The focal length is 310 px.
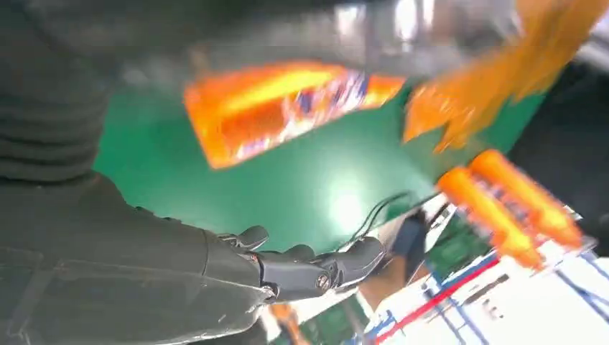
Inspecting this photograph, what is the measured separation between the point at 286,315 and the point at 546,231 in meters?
0.695

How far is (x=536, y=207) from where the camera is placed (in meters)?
0.701

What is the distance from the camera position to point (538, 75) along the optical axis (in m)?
0.634

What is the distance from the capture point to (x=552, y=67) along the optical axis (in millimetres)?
634

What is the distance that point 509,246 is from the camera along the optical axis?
26.92 inches

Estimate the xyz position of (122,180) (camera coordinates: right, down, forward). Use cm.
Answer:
(-20.7, 0.6, 35.1)

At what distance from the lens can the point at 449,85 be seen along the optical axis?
514mm

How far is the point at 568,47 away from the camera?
1.988 feet

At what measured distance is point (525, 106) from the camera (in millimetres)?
717

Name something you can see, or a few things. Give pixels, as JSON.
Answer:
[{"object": "bottle", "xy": [280, 107]}]

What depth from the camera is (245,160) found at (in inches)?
16.47

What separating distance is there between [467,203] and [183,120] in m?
0.689

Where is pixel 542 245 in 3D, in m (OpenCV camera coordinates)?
(0.526, 0.157, 0.679)
